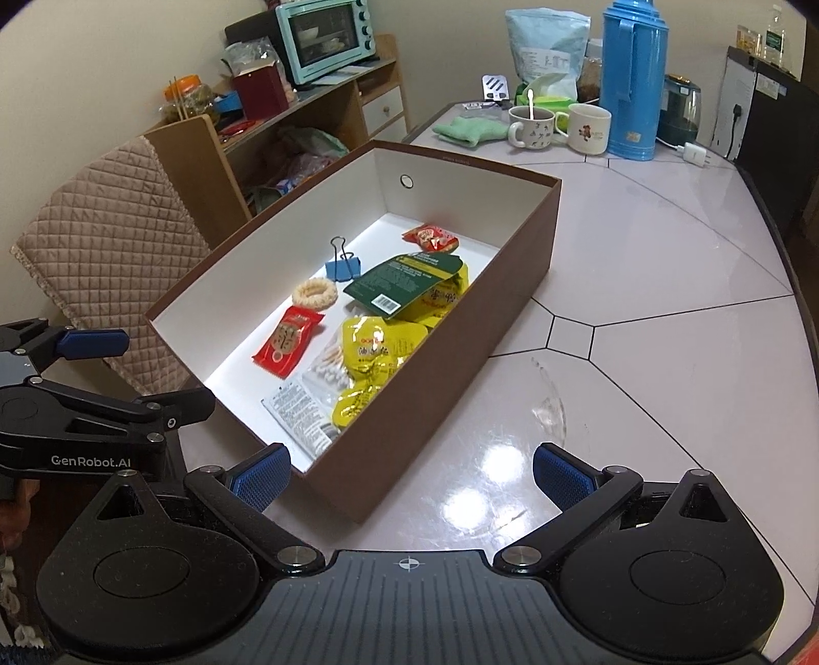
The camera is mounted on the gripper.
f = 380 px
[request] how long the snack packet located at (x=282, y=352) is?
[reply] about 77 millimetres
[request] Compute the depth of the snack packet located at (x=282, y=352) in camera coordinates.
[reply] about 380 millimetres
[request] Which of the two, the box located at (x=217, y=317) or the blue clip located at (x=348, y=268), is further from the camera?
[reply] the blue clip
